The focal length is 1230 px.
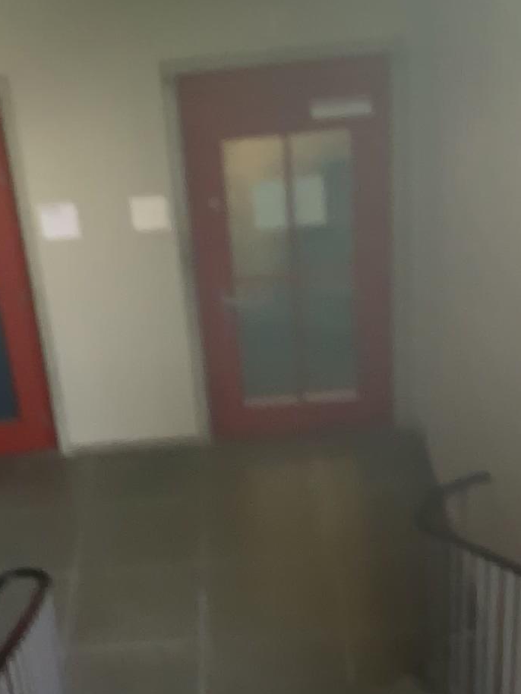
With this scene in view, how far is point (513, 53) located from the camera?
4369 millimetres

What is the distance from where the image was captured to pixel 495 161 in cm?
469

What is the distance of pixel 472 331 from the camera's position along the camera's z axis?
5.04 m

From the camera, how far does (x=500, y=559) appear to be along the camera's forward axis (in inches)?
194

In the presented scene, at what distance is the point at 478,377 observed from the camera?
4987mm
